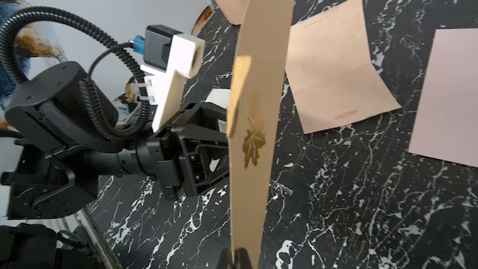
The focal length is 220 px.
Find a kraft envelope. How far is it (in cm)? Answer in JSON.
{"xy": [340, 90], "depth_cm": 38.2}
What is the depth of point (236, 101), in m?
0.078
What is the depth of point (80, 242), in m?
0.443
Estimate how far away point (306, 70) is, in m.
0.400
